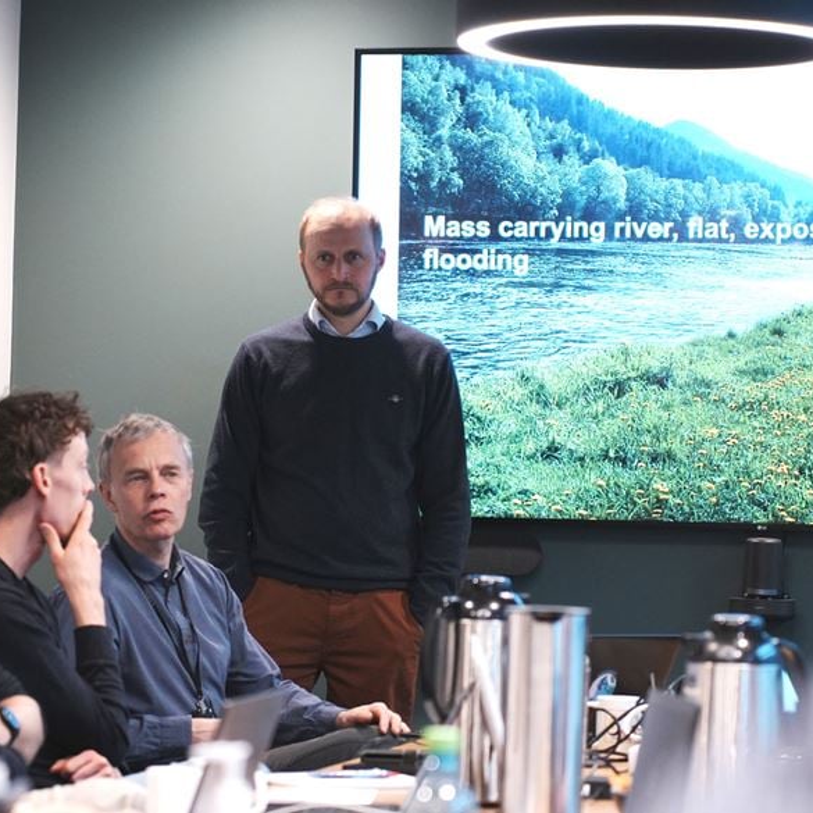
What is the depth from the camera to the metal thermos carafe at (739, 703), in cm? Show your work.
Opposite edges: (715, 613), (730, 783)
Real size parallel to the image plane ≈ 25.4 cm
Size in the image = sqrt((730 - 715)^2 + (783 - 613)^2) = 171 px
Focal length ≈ 1970 px
Depth = focal length * real size / size in the image = 1970 * 25.4 / 171 = 292.6 cm
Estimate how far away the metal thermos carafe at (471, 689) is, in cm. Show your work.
Opposite edges: (507, 577), (480, 804)
Real size parallel to the image plane ≈ 35.6 cm
Size in the image = sqrt((507 - 480)^2 + (804 - 577)^2) = 229 px
Depth = focal length * real size / size in the image = 1970 * 35.6 / 229 = 306.3 cm
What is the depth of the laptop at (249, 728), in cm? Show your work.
Opposite edges: (277, 692), (250, 776)
Real size parallel to the image plane ≈ 12.9 cm
Size in the image = sqrt((277 - 250)^2 + (776 - 692)^2) = 88 px
Depth = focal length * real size / size in the image = 1970 * 12.9 / 88 = 288.8 cm
